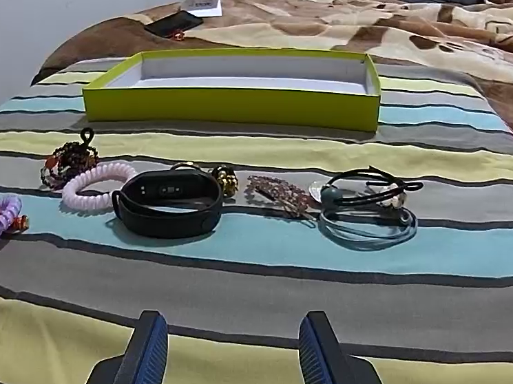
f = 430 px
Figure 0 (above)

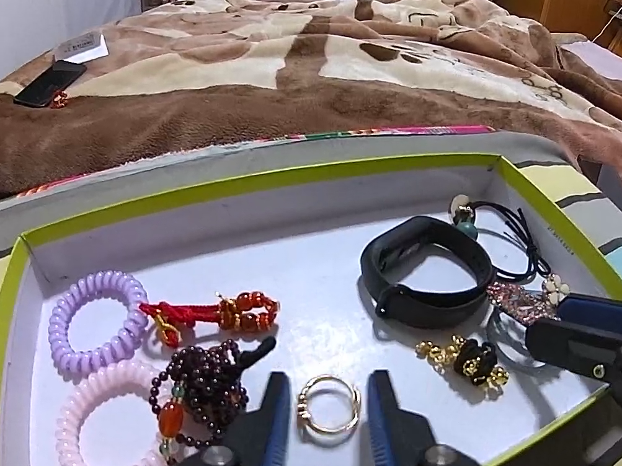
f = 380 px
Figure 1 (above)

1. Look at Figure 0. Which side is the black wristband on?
left
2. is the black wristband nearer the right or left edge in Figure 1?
right
